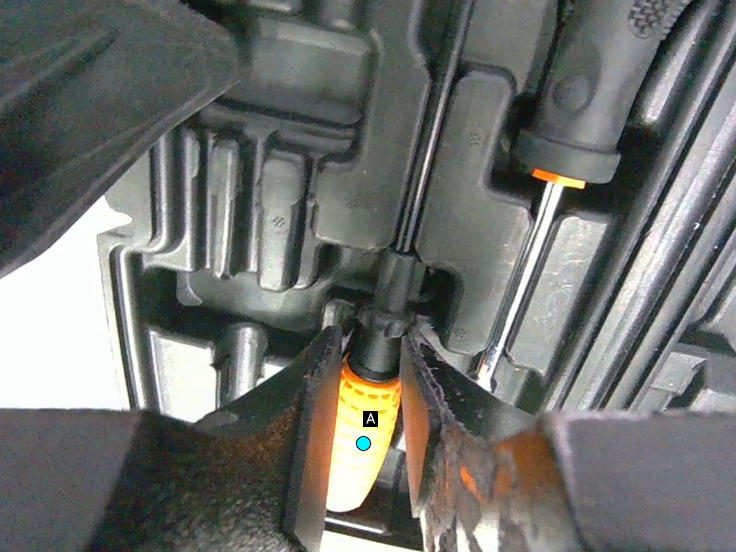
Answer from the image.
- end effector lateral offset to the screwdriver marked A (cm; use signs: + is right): -0.2
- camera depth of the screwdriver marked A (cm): 14.6
